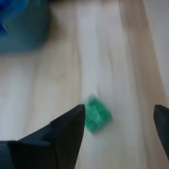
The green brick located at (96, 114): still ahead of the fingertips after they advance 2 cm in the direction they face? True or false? True.
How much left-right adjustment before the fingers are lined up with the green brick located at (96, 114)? Left: 2.1 cm.
